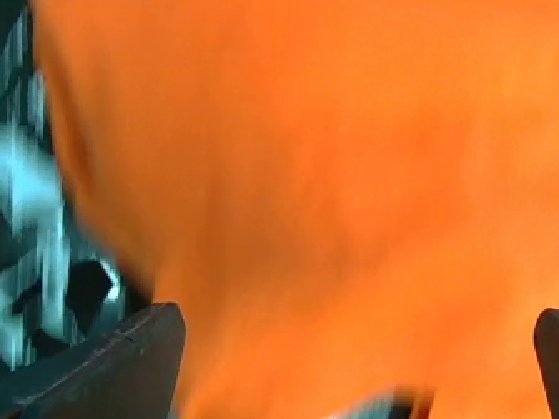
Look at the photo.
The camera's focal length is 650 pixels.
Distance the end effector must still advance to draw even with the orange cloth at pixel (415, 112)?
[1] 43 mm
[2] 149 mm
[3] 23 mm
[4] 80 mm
4
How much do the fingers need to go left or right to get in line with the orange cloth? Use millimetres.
Right: 16 mm
